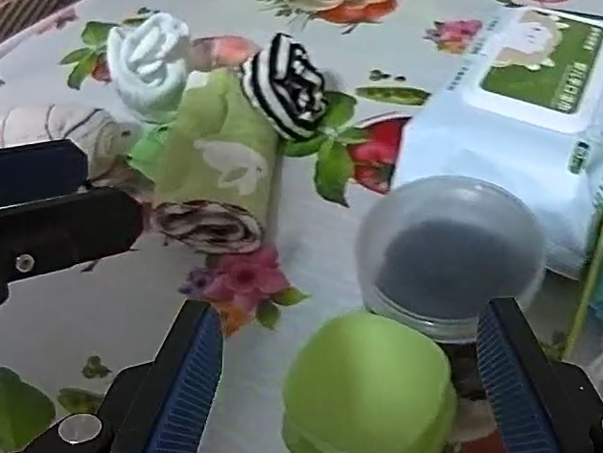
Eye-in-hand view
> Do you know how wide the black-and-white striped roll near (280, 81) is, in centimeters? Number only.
4.1
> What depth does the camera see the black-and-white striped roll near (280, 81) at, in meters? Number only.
0.309
